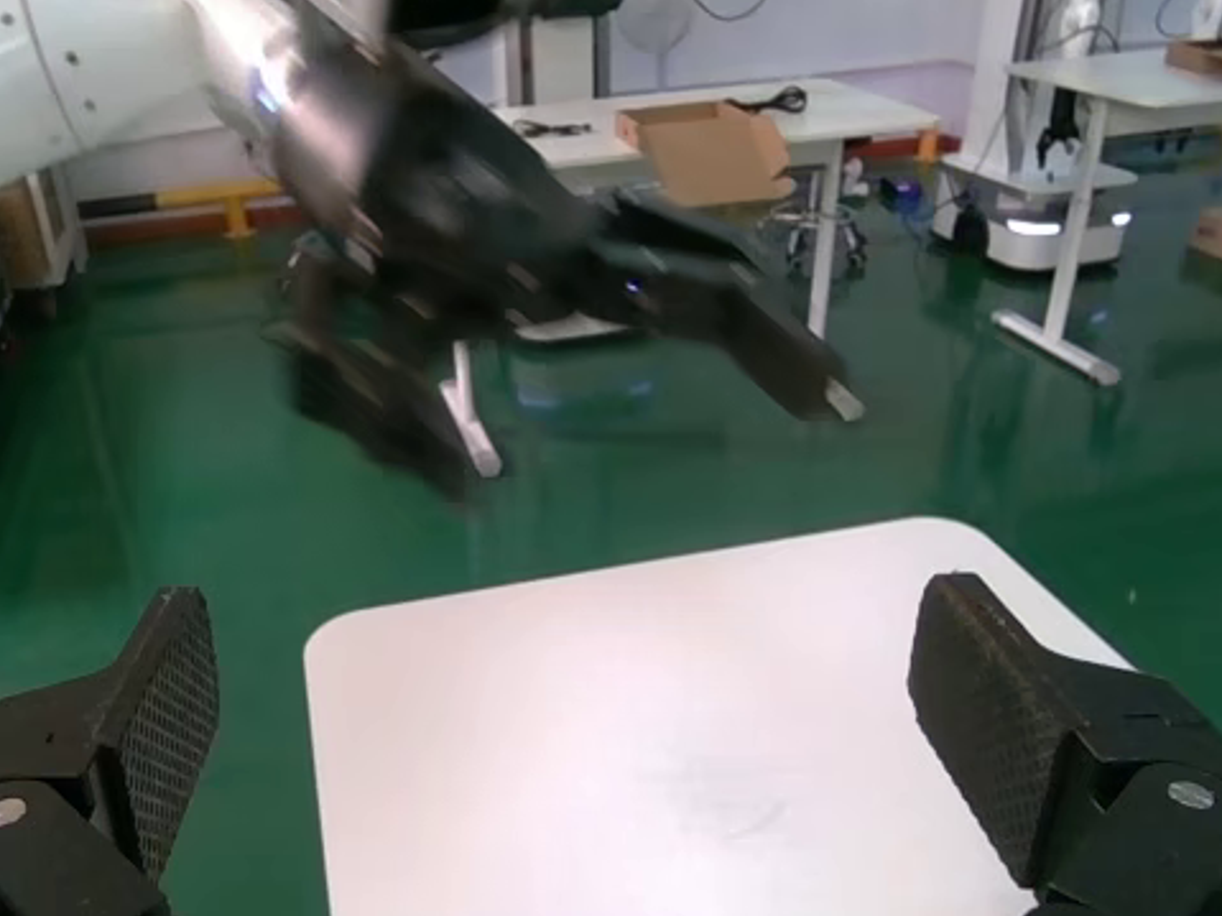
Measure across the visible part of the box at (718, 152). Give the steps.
True span ≈ 28.6 cm
Opposite edges: (649, 160), (786, 146)
Span in the image = √((786 − 649)² + (160 − 146)²) = 138 px
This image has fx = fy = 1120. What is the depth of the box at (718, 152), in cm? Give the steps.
Depth = focal length × true span / span in the image = 1120 × 28.6 / 138 = 232.1 cm
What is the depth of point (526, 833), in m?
0.704
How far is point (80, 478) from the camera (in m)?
2.670
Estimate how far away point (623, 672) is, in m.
0.834
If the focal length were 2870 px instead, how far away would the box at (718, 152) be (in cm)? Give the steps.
Depth = focal length × true span / span in the image = 2870 × 28.6 / 138 = 594.8 cm
